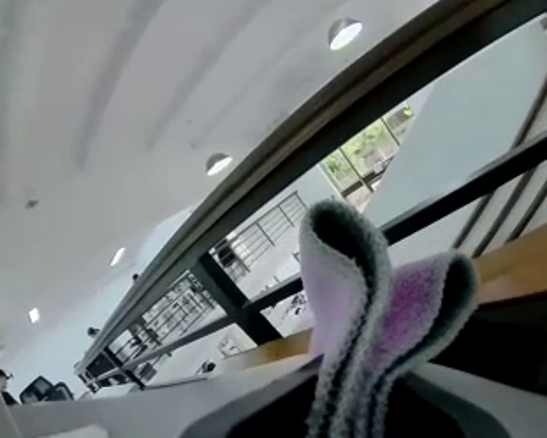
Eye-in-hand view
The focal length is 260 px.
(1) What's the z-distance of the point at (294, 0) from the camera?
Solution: It's 372.6 centimetres away.
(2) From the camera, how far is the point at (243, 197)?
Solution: Roughly 50.1 centimetres from the viewpoint.
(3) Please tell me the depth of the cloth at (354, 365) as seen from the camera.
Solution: Its depth is about 7.6 centimetres.
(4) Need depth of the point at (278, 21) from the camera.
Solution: Estimated at 407.9 centimetres.
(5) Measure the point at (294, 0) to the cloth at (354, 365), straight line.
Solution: My estimate is 512.1 centimetres.
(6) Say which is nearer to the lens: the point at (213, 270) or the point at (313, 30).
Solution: The point at (213, 270), it seems.
